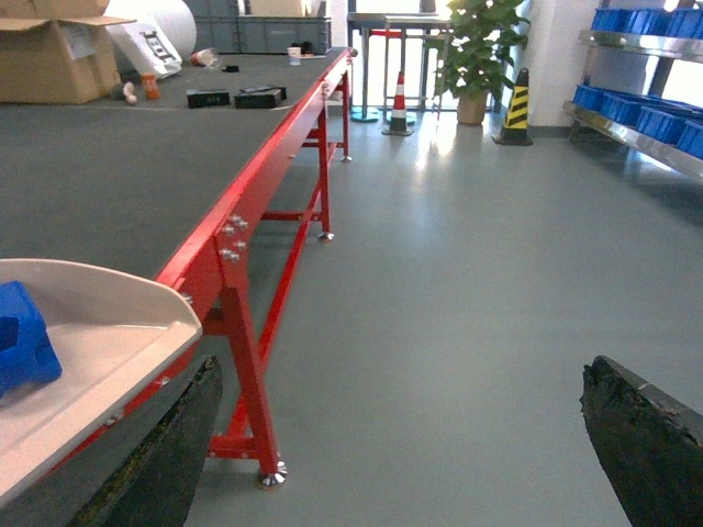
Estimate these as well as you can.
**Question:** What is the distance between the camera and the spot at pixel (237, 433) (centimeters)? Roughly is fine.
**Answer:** I'd estimate 114 centimeters.

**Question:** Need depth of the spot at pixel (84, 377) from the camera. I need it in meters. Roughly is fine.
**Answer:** It's about 0.29 meters away.

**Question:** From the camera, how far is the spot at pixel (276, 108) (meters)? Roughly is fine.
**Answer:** About 1.41 meters from the camera.

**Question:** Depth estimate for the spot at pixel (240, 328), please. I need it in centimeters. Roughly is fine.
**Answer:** Roughly 82 centimeters.

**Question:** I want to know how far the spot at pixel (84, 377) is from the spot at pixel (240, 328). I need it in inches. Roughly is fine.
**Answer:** They're about 21 inches apart.

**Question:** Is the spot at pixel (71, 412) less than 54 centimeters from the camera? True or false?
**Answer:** true

